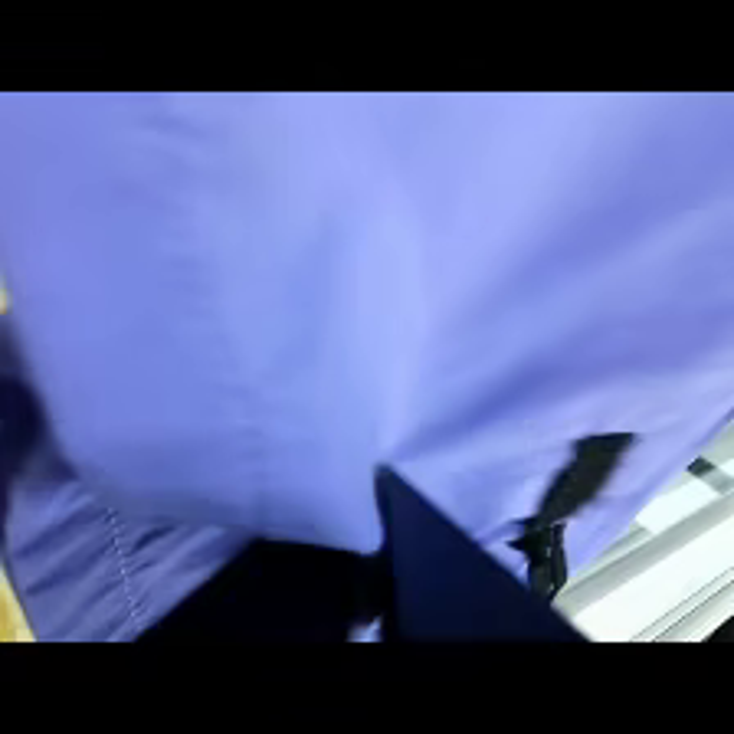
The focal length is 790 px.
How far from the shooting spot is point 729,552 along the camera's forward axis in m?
0.462
